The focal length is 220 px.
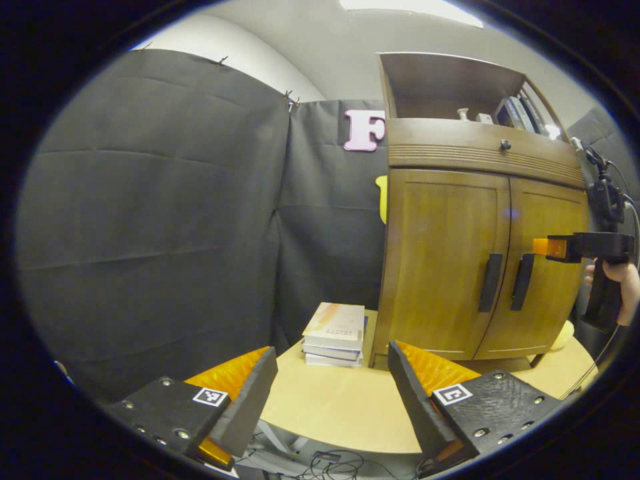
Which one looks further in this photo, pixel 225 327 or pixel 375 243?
pixel 375 243

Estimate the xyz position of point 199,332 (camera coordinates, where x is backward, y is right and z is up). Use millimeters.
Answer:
(-699, -505, -430)

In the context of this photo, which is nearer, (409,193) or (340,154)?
(409,193)

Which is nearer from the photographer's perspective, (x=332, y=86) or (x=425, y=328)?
(x=425, y=328)

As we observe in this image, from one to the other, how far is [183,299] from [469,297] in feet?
3.064

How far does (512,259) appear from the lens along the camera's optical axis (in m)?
0.348

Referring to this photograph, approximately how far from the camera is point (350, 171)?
106.3 cm

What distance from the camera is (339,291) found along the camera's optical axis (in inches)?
43.28

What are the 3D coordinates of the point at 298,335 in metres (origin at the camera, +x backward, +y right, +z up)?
(-1.164, -0.138, -0.657)

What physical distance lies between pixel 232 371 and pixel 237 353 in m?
0.966

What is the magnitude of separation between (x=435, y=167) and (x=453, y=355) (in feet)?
1.880

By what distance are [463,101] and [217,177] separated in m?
1.203

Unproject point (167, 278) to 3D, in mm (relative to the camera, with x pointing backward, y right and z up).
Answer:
(-619, -563, -156)

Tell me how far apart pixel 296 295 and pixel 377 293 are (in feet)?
1.472

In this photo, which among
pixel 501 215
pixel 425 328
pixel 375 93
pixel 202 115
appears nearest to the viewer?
pixel 501 215

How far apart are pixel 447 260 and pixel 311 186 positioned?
33.70 inches

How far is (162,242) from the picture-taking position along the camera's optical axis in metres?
0.611

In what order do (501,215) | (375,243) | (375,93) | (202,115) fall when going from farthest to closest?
1. (375,93)
2. (375,243)
3. (202,115)
4. (501,215)

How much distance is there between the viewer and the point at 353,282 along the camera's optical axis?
1.078 meters

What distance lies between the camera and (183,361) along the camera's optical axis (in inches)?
23.68

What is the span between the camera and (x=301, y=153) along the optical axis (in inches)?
44.43

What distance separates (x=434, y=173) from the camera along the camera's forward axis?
42.1 centimetres

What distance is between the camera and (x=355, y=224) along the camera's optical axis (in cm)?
106.1
